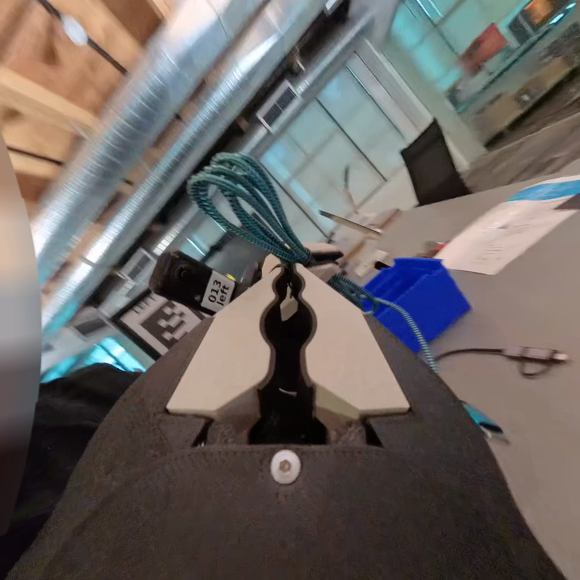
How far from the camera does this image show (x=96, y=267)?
354.8 centimetres

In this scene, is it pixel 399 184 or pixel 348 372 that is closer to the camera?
pixel 348 372

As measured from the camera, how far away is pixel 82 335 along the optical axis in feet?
14.14

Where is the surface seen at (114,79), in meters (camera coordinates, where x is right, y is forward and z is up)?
(-1.741, 2.542, 2.098)

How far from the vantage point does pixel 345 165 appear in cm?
493.7

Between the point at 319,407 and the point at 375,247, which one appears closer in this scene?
the point at 319,407

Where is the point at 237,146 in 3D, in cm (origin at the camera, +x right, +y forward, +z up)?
(-89.3, 438.3, 246.4)

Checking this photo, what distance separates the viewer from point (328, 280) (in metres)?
0.16

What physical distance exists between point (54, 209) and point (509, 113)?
20.299 feet

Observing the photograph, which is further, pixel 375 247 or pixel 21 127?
pixel 21 127

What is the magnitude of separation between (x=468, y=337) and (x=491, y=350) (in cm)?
5.2

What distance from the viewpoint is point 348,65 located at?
14.735 feet

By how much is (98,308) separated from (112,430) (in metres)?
6.10

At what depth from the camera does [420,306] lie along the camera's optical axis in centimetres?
43.7

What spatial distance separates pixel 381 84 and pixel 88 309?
661.9 cm

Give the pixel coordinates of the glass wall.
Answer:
(330, 126)

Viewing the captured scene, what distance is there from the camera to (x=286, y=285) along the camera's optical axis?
0.424 feet

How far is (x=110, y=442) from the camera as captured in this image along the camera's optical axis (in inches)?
2.22
